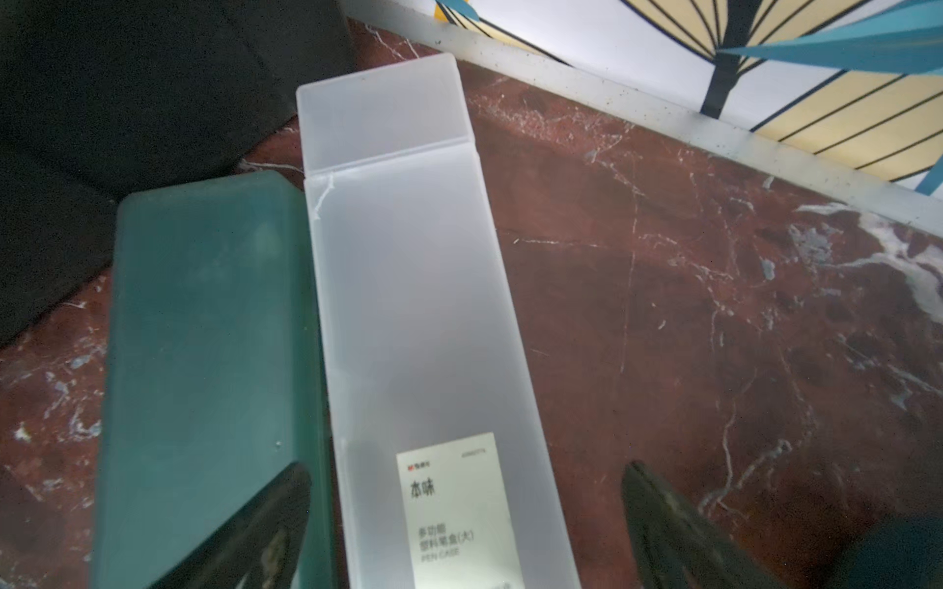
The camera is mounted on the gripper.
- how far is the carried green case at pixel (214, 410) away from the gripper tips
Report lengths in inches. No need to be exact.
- ~4 in
